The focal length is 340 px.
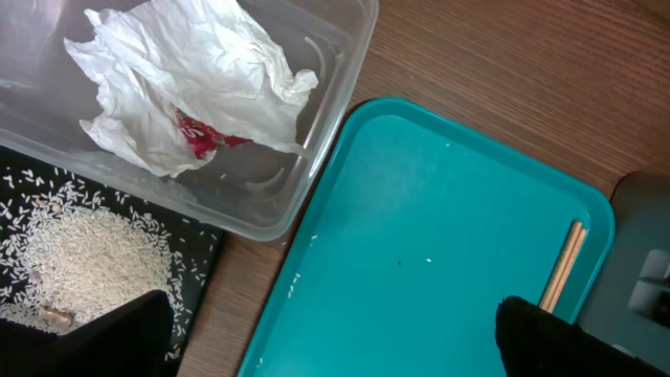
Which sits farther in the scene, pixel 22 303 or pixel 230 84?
pixel 22 303

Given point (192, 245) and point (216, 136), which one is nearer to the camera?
point (216, 136)

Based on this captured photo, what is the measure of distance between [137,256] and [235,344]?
0.416ft

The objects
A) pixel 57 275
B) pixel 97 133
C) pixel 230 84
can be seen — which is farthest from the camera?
pixel 57 275

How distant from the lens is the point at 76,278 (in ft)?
1.02

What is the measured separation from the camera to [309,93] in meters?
0.29

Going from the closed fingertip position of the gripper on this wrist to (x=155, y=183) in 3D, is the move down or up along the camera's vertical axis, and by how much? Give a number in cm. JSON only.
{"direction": "up", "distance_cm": 3.8}

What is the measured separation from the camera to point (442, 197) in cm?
34.1

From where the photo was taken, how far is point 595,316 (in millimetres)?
341

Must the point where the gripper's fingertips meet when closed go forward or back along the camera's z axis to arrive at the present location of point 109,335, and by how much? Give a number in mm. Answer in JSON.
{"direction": "back", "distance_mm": 26}

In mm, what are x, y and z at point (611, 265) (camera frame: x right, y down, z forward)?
(278, 77, 341)

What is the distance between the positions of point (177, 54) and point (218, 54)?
0.03 m

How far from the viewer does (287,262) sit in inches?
12.77

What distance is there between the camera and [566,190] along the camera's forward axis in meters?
0.35

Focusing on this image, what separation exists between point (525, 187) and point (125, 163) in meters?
0.37

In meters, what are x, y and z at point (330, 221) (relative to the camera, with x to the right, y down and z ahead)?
(-0.007, 0.031, 0.333)

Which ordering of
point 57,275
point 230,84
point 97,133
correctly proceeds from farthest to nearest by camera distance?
point 57,275 > point 230,84 > point 97,133

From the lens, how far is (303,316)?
340 millimetres

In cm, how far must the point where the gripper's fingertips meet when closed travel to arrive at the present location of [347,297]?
25.8

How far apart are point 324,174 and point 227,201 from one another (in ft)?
0.30

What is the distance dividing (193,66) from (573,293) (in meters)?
0.43

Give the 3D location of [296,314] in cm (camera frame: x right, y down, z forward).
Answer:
(-4.1, 12.5, 33.9)

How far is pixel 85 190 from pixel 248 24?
8.26 inches

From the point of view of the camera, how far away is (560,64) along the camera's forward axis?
34.3 cm

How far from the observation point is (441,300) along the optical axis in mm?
351

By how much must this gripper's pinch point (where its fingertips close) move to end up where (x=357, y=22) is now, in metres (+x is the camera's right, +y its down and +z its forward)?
(0.014, -0.147, 0.134)

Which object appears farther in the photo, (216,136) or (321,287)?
(321,287)
